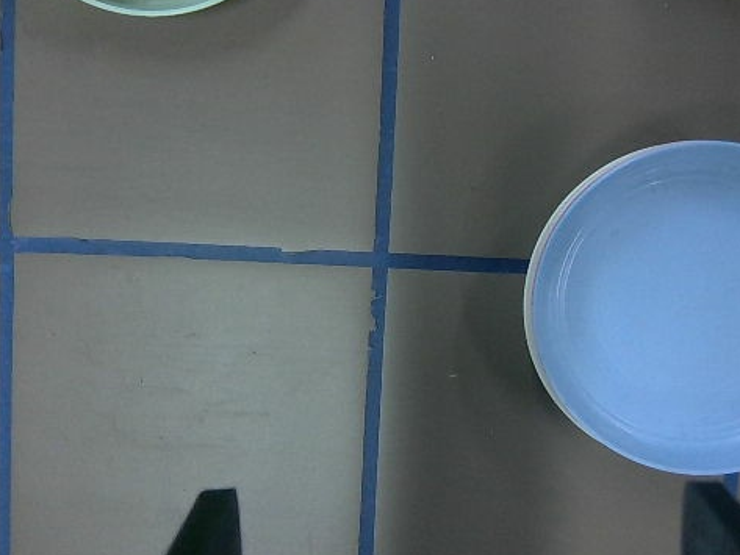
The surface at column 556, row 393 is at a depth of 450 millimeters.
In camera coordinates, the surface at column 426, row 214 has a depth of 467 millimeters.
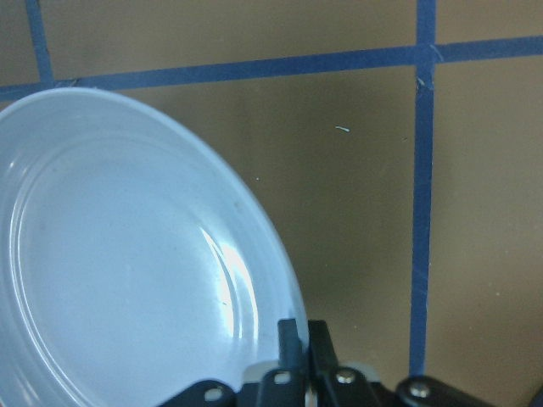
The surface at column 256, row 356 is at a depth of 191 millimeters.
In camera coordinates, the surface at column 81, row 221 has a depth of 202 millimeters.
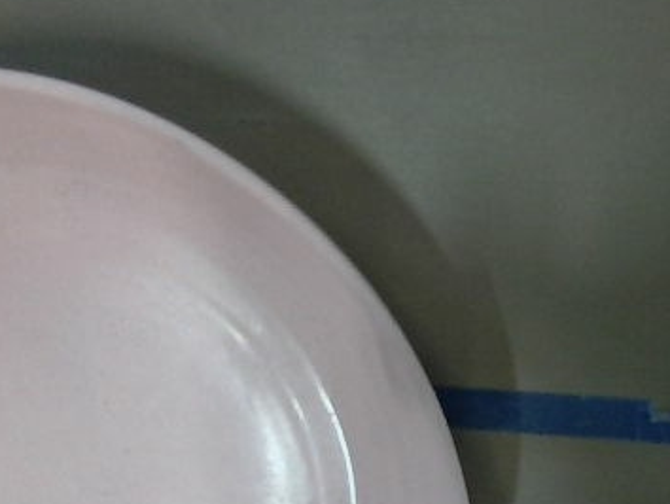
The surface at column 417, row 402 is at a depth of 175 millimeters.
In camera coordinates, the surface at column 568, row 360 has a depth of 181 millimeters.
